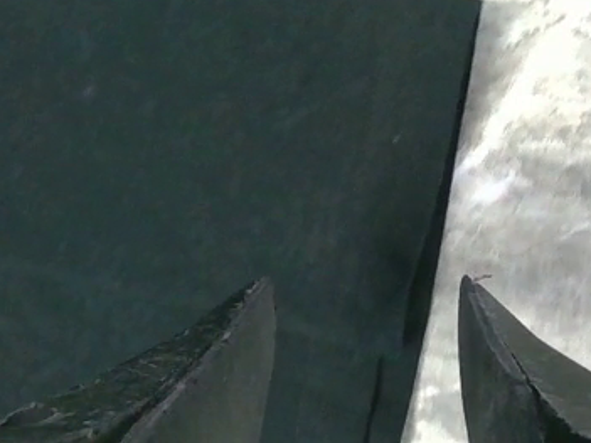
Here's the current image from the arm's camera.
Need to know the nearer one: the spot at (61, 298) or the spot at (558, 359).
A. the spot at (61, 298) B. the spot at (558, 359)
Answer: B
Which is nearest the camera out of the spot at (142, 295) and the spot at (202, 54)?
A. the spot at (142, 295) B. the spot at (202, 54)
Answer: B
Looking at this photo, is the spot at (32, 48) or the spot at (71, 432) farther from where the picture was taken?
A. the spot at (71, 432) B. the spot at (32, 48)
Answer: B
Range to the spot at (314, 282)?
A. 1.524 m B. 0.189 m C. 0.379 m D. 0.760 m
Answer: B
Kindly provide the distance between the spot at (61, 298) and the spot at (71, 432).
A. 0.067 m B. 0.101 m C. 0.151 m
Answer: C
